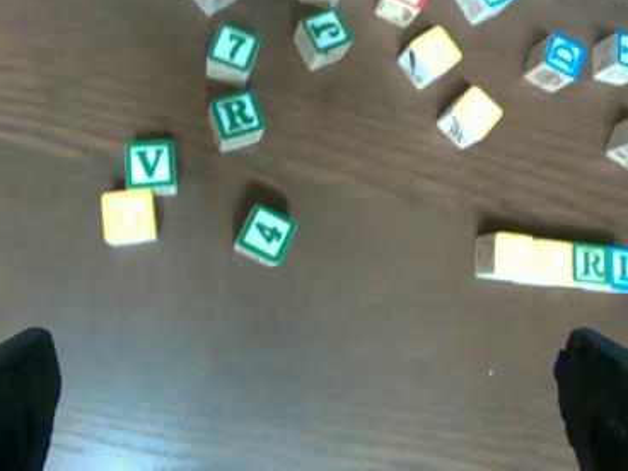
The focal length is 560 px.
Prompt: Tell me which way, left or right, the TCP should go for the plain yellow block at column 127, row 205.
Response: Left.

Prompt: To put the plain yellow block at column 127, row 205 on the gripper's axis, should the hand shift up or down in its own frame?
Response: Down.

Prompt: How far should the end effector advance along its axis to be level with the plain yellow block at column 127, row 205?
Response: Approximately 9 inches.

